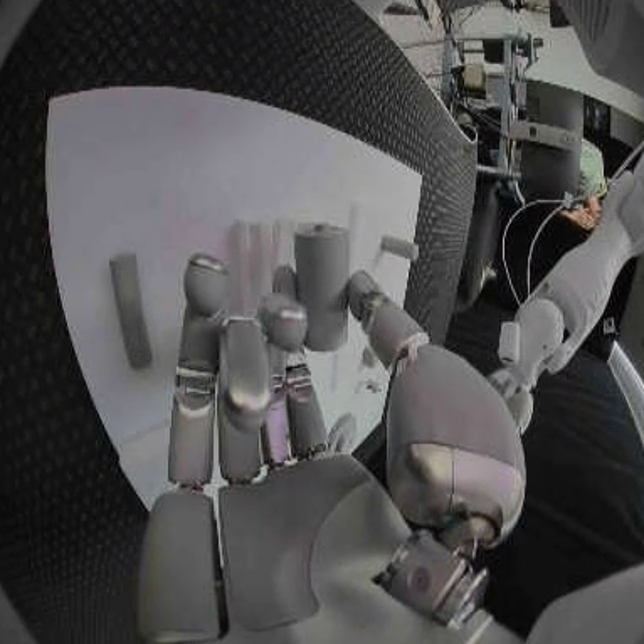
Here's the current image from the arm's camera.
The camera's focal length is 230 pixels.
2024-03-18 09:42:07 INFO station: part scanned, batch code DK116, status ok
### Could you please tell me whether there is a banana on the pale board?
No, there is no banana on the board.

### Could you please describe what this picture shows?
A grey robotic hand reaches over a pale board holding a grey cylinder and a few other small objects, with cables and equipment in the background.

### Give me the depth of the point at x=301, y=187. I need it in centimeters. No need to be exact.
16 centimeters

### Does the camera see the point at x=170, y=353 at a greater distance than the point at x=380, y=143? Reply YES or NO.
NO

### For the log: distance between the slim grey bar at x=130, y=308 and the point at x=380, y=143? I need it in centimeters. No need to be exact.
26 centimeters

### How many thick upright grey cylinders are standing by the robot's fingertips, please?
There is one.

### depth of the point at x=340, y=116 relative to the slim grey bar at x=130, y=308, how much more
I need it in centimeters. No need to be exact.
7 centimeters

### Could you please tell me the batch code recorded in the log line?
DK116

